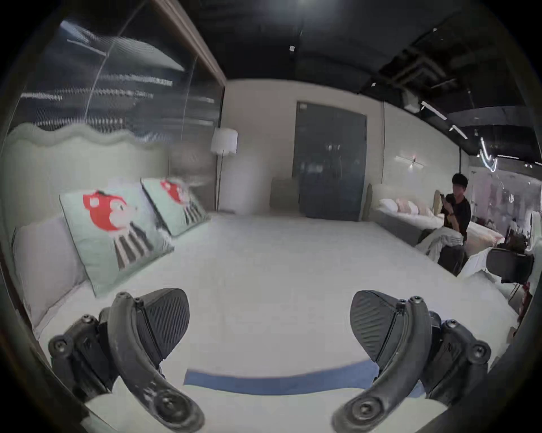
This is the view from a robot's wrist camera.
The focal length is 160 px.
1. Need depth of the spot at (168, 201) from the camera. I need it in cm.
In camera coordinates, the spot at (168, 201) has a depth of 81.9 centimeters.
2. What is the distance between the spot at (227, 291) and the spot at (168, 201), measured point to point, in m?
The straight-line distance between the spot at (227, 291) and the spot at (168, 201) is 0.682 meters.
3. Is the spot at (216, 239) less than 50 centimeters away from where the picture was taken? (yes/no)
no
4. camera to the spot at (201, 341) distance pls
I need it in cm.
The distance from the camera to the spot at (201, 341) is 26.1 centimeters.
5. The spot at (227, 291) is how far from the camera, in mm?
In camera coordinates, the spot at (227, 291) has a depth of 443 millimeters.
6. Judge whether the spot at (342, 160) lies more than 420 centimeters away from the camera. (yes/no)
no
